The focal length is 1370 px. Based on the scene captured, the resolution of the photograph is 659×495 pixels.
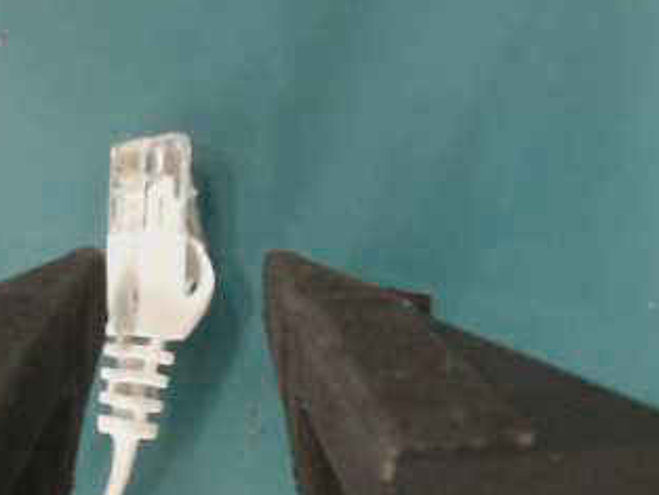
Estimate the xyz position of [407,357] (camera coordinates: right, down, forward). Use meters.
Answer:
(0.006, 0.008, 0.106)

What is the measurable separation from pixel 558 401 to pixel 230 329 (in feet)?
0.29

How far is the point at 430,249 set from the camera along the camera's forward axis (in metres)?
0.18

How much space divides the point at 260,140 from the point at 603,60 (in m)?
0.05

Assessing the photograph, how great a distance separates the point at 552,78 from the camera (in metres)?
0.19

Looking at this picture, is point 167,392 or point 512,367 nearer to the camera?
point 512,367

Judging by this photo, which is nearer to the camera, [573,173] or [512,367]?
[512,367]

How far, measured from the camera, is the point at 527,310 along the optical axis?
187 mm

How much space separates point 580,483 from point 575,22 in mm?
115

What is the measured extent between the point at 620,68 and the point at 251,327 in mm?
61

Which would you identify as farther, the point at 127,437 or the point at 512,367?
the point at 127,437

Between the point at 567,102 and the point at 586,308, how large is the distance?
0.092ft

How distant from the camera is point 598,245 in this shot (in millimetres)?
188

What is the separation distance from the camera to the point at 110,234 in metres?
0.18

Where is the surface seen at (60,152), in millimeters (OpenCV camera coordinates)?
(-36, -13, 179)

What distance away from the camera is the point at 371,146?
185 mm

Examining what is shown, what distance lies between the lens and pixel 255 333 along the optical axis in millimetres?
182

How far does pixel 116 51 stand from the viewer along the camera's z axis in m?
0.18

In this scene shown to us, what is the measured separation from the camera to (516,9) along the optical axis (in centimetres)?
18.8

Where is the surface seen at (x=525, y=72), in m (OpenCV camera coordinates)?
(0.026, -0.024, 0.188)
